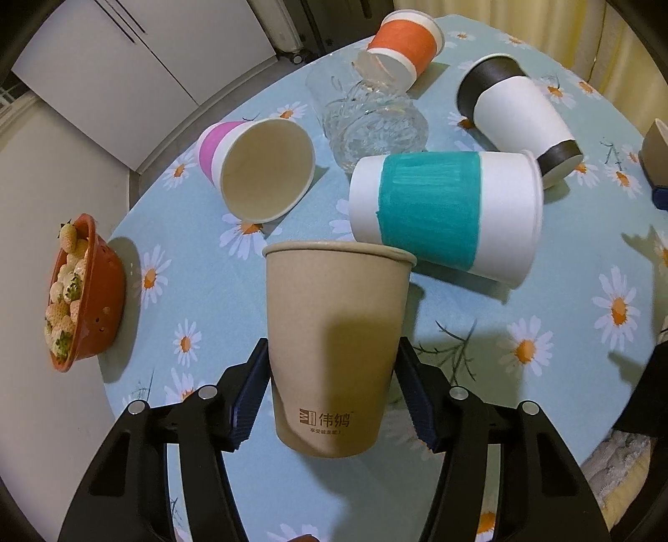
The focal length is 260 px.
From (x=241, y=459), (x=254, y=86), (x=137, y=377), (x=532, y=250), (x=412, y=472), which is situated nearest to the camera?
(x=532, y=250)

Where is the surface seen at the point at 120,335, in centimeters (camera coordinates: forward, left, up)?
(21.2, 24.3, -6.5)

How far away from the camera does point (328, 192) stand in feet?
0.609

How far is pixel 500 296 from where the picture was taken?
13.7 centimetres

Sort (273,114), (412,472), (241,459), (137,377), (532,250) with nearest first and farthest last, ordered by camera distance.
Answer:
(532,250)
(412,472)
(241,459)
(137,377)
(273,114)

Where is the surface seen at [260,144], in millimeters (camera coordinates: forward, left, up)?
(138, 45, 82)

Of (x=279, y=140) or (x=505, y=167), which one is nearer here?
(x=505, y=167)

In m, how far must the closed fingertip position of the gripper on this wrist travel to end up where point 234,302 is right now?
0.092

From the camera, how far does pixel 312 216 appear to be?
18.3 cm

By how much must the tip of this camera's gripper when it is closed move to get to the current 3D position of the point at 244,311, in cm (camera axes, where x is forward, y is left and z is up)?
(4.7, 6.5, 1.1)

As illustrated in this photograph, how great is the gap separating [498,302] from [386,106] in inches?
5.40

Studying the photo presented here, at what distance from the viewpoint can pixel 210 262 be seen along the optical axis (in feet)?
0.650

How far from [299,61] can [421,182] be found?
4.534 ft

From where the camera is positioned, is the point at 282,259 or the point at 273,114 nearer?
the point at 282,259

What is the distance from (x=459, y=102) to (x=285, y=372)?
0.702ft

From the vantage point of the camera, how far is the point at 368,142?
0.136 metres

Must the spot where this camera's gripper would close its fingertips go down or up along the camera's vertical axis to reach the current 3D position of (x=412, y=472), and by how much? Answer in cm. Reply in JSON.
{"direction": "down", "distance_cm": 8.6}

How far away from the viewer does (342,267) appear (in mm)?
86

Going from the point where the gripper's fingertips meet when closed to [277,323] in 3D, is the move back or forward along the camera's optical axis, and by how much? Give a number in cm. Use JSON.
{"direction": "back", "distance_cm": 3.3}

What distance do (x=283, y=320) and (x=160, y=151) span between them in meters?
1.536

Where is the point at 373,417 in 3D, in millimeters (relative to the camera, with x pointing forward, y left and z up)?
(97, -16, -59)

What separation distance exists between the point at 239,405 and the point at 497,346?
14.1 cm

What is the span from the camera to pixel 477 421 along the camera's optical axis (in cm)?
6.0

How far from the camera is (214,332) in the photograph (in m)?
0.179

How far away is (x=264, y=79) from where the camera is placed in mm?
1003

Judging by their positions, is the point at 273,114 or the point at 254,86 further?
the point at 254,86

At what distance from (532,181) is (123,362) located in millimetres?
364
